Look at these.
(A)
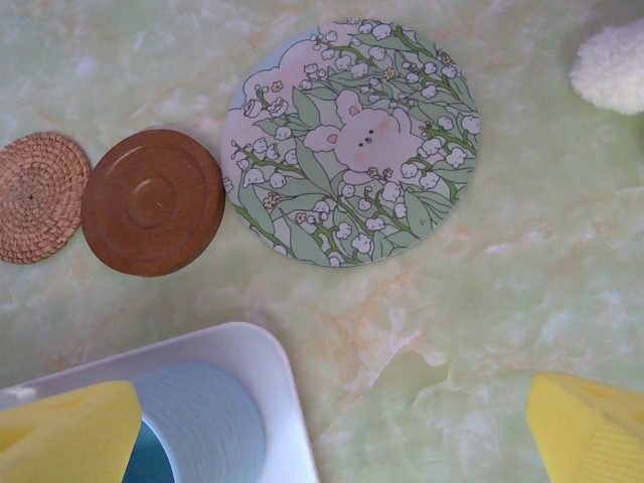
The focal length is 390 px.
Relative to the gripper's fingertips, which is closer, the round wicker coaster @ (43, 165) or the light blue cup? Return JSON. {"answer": "light blue cup"}
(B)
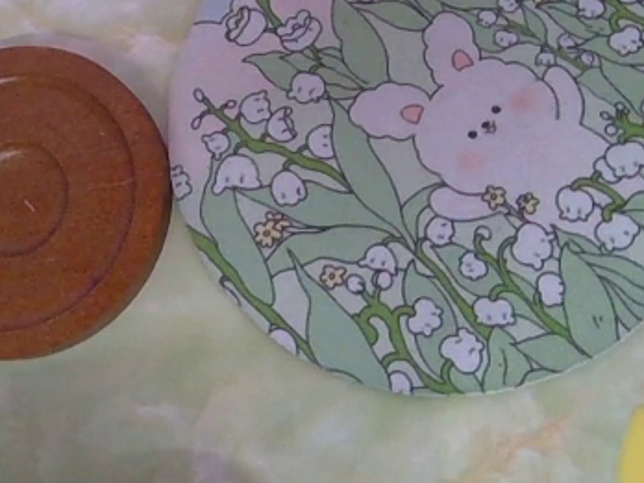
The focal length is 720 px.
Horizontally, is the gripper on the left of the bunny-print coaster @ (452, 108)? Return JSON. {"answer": true}
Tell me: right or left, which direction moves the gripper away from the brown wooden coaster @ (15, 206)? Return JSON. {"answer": "right"}
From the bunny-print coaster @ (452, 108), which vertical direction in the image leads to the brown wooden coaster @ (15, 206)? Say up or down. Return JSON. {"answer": "down"}
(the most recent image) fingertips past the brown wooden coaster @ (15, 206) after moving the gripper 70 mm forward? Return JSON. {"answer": false}
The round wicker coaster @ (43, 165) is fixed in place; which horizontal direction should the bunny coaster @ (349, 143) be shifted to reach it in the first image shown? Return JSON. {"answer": "left"}
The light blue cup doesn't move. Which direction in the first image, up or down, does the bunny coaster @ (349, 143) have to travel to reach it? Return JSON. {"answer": "down"}
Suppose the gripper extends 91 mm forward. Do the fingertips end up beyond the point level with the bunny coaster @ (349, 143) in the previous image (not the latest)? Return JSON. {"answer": false}
